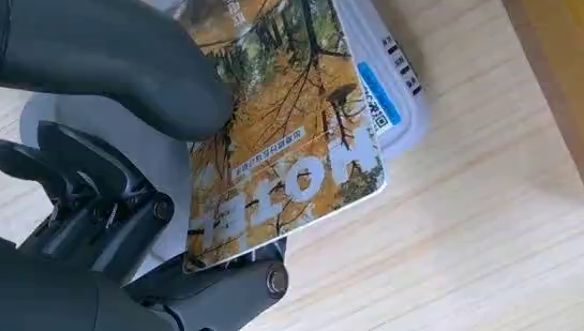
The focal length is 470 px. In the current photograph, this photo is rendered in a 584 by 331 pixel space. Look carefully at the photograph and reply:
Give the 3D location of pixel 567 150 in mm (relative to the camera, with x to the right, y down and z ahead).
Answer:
(102, -5, 187)

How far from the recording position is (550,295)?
0.653ft

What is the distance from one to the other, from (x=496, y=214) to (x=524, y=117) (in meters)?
0.038

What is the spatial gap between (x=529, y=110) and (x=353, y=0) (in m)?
0.078

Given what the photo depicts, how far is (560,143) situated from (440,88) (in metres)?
0.049

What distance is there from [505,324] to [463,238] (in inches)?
1.68

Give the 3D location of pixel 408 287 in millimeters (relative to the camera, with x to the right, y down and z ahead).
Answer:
(48, 51, 197)

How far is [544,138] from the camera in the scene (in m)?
0.186

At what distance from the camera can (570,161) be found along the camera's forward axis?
18.8cm

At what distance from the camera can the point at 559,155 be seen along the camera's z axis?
18.7 cm

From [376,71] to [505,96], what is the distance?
0.051 metres

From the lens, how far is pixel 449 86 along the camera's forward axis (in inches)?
7.18

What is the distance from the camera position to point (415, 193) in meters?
0.189

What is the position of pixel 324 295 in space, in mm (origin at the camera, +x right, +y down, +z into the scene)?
(13, 55, 198)

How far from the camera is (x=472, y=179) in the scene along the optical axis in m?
0.188

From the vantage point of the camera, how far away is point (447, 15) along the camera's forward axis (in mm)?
178

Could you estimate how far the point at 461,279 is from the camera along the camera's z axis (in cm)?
19.7

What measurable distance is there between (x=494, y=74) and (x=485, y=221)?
0.056 meters
